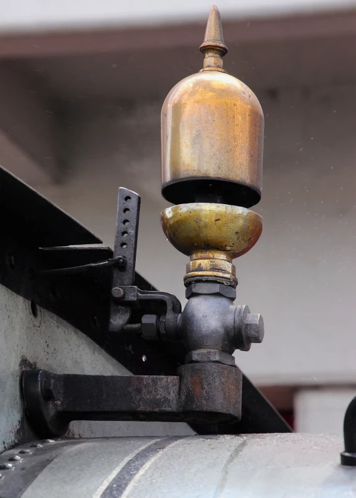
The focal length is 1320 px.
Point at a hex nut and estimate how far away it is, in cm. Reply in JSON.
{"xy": [209, 289], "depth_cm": 163.2}
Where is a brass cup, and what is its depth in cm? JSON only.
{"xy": [211, 238], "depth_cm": 164.3}
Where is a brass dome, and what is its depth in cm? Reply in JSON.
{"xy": [213, 134], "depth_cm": 166.0}
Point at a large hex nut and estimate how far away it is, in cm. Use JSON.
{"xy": [209, 357], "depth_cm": 160.6}
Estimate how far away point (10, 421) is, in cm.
157.2
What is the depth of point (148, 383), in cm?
162.2
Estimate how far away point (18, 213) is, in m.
1.596
